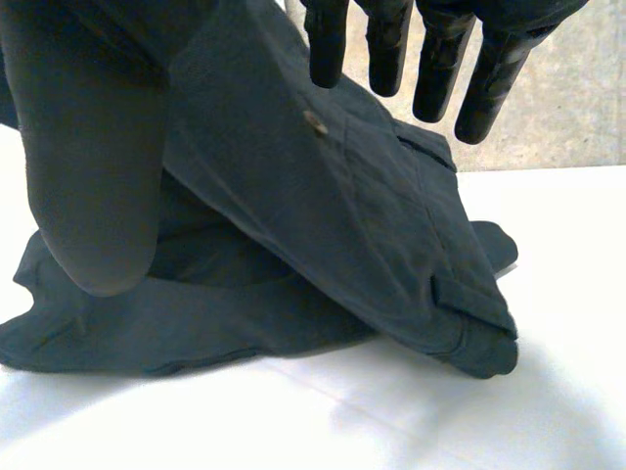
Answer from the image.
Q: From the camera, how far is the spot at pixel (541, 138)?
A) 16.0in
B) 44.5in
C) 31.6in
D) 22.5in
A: D)
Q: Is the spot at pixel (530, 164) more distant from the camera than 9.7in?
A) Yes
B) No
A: A)
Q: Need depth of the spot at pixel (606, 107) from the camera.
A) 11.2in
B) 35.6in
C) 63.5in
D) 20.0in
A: D)
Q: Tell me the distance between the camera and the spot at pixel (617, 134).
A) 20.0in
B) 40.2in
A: A)
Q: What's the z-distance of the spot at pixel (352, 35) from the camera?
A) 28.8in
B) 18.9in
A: A)
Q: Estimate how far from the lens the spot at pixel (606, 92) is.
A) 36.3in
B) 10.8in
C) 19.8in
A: C)
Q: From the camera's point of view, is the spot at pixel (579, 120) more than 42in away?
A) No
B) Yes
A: A)
